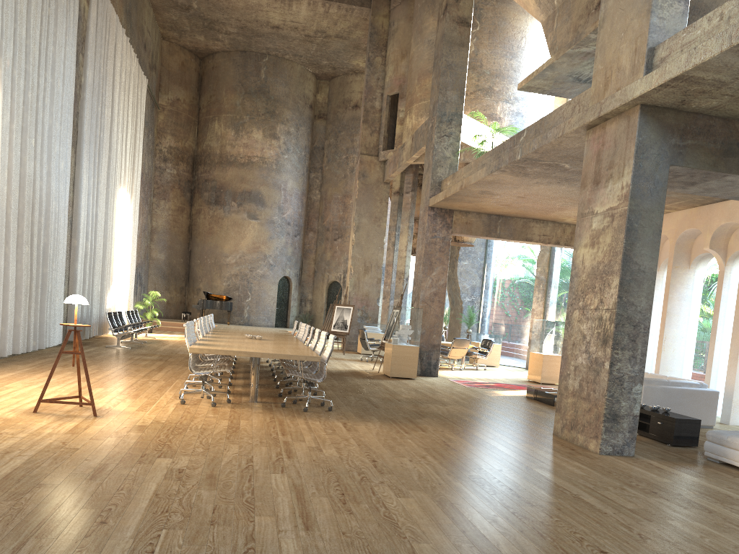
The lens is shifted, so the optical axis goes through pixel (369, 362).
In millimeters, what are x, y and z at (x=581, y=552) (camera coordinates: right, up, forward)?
(1315, -1181, 3937)

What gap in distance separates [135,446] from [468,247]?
17131 mm

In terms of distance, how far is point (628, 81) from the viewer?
708 centimetres

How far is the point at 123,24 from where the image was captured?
1857 centimetres

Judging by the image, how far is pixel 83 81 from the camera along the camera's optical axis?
1459 centimetres

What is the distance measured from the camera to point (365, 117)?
20.8 m

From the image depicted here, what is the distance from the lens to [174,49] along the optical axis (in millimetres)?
25899

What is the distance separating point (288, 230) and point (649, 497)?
23.9m

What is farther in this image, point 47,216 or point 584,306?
point 47,216

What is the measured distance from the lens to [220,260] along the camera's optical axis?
2675cm

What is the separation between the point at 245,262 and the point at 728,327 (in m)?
26.3

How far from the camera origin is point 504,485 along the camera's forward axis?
5405 millimetres

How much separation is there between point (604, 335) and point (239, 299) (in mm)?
21392

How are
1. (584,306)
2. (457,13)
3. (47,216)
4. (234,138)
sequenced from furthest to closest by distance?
1. (234,138)
2. (457,13)
3. (47,216)
4. (584,306)

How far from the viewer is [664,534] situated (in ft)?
14.6

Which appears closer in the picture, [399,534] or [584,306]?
[399,534]

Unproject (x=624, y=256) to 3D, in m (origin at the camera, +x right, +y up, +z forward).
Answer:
(2.80, 1.17, 6.96)

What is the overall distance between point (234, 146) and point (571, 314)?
21.8m

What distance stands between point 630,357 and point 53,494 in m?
5.86

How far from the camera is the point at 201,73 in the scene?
2729cm

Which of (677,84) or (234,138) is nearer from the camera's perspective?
(677,84)

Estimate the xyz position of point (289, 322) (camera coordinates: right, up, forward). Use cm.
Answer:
(-356, 178, 2833)

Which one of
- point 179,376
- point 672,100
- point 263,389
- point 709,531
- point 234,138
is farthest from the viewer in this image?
point 234,138
